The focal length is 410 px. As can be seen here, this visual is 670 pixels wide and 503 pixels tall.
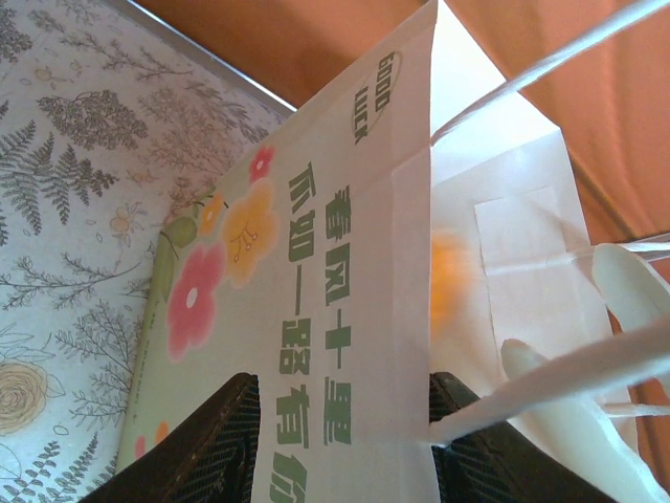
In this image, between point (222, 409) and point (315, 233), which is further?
point (315, 233)

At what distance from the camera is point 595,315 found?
171 mm

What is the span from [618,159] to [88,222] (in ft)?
2.162

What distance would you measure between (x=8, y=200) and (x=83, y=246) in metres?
0.051

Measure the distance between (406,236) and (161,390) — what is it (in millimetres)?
179

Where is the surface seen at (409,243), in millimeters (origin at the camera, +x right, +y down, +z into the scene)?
(20, -2, 112)

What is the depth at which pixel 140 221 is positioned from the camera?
1.037 feet

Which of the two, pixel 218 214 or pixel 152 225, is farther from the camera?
pixel 152 225

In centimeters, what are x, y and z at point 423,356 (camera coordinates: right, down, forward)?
(2.1, 2.5, 9.8)

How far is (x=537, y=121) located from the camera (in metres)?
0.194

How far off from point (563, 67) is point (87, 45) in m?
0.471

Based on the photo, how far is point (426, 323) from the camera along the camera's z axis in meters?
0.099

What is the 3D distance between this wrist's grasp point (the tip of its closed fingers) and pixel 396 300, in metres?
0.029

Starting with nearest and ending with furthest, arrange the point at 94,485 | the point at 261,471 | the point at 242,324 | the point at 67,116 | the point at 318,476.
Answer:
the point at 318,476, the point at 261,471, the point at 242,324, the point at 94,485, the point at 67,116

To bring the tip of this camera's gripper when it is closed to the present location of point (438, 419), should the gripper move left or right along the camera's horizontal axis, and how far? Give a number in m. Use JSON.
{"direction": "right", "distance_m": 0.020}

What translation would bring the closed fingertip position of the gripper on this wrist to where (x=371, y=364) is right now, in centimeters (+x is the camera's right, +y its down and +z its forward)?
(0.8, -0.2, 1.7)

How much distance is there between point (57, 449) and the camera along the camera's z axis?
0.243 m

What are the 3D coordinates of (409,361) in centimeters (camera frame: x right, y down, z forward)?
(1.8, 2.7, 10.1)

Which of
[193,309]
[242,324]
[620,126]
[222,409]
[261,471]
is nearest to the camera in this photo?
[222,409]

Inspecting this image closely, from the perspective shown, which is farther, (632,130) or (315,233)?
(632,130)

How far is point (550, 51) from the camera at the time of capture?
0.432 m

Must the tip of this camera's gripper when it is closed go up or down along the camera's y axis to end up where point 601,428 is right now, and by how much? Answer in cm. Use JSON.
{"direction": "down", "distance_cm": 3.6}

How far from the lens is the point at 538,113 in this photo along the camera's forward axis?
19.0cm

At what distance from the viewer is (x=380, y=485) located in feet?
0.328

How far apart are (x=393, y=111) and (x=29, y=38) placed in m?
0.313

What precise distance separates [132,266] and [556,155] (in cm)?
28.6

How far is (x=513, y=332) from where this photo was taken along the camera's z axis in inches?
7.47
